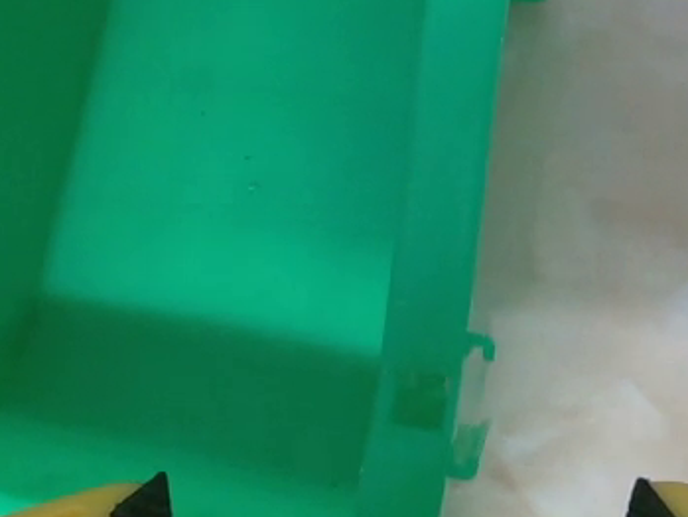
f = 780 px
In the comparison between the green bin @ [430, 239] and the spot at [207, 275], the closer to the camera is the green bin @ [430, 239].
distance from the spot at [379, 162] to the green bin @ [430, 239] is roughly 8cm
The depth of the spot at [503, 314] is 17cm.
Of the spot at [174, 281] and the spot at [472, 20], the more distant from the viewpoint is the spot at [174, 281].
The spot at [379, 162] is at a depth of 18cm.
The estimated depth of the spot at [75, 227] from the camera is 19cm.
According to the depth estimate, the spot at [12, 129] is 18cm from the camera.
